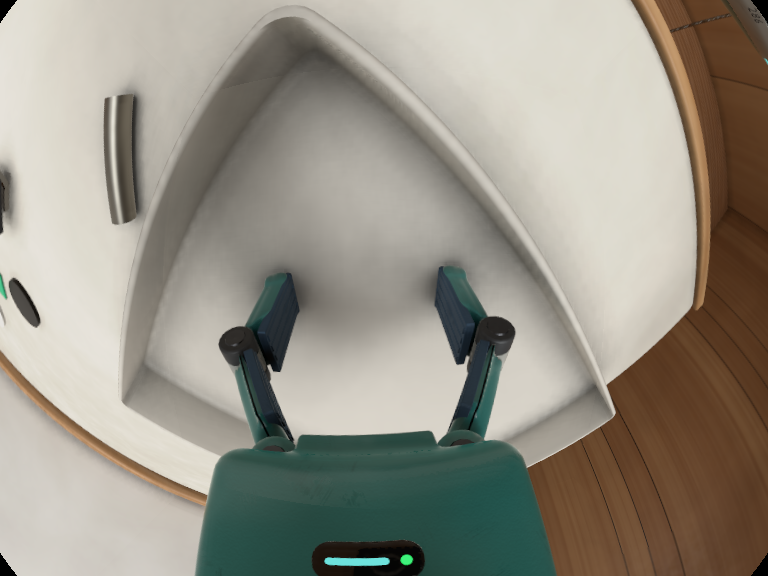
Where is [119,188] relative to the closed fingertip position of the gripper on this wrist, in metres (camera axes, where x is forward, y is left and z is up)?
(-0.047, 0.122, 0.054)

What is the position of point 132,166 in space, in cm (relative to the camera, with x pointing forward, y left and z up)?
(9.5, 13.1, 6.3)

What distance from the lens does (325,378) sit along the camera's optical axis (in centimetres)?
18.4

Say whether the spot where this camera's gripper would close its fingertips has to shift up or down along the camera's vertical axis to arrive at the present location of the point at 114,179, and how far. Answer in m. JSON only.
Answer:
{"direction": "up", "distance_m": 0.058}

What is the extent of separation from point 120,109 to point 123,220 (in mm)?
57

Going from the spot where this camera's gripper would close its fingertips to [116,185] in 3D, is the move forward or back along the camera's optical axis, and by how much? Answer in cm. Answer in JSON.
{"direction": "back", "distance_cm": 4.9}

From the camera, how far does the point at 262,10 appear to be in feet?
0.218

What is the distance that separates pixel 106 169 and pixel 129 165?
13 millimetres

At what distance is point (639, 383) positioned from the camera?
107.7cm

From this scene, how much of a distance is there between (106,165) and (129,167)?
0.013 m

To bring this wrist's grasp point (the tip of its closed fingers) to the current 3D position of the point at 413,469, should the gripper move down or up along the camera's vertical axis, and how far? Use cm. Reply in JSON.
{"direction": "down", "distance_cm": 3.0}

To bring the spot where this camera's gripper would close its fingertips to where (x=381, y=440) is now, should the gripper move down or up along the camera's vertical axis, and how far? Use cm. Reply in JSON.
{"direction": "down", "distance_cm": 2.9}

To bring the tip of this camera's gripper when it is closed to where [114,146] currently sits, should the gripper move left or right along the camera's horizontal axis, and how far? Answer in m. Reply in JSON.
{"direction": "left", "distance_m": 0.118}

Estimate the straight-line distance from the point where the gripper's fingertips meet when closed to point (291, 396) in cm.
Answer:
11.6

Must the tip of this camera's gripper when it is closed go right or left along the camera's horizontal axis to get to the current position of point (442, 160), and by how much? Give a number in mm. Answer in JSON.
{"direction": "right", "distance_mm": 32}

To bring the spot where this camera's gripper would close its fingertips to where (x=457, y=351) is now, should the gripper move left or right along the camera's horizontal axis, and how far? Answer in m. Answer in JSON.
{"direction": "right", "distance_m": 0.039}

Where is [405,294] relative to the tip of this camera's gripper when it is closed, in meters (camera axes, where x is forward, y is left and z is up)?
(0.011, -0.020, 0.002)

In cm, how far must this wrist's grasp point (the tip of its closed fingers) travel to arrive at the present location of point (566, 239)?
11.8

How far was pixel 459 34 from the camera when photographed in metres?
0.079

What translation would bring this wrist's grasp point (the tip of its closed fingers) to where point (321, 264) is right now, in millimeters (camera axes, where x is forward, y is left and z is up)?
(-2, 21, 17)
